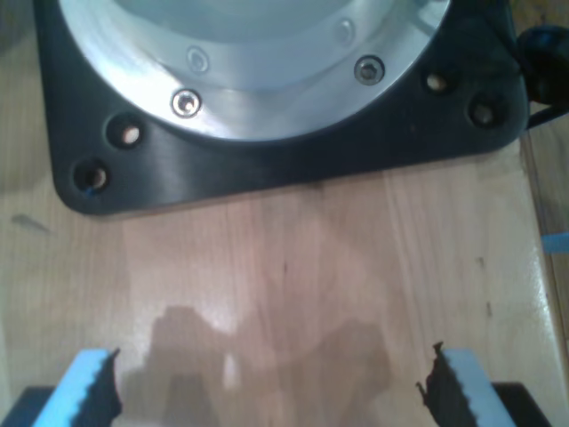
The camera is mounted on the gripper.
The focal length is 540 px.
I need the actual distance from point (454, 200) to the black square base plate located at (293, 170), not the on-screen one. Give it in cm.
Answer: 5.1
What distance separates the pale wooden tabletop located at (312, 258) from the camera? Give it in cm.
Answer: 17.0
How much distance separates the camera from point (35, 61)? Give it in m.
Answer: 0.181
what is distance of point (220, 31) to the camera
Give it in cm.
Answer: 10.0
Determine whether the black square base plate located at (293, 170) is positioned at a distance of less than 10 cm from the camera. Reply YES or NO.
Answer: NO
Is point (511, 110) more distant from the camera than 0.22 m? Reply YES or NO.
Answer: NO
